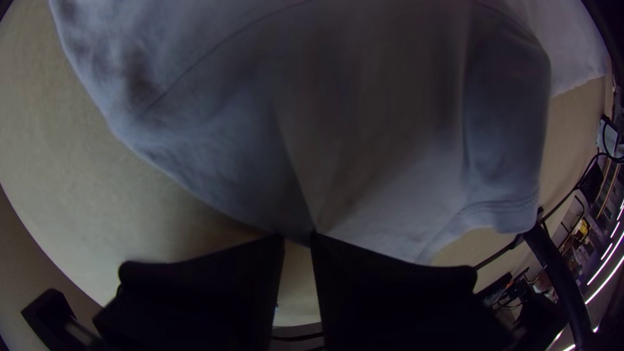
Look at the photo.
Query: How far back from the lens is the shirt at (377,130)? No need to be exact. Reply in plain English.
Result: The z-distance from the camera to the shirt at (377,130) is 9 centimetres.
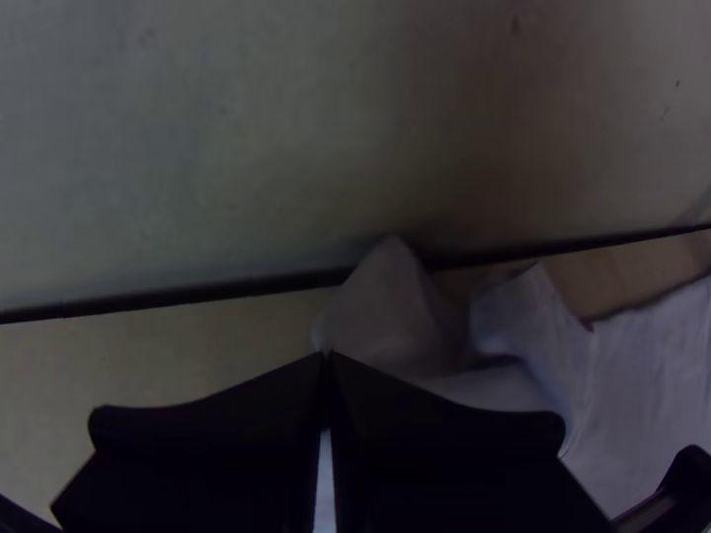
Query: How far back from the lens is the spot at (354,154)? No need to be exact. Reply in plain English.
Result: The z-distance from the camera to the spot at (354,154) is 13 centimetres.
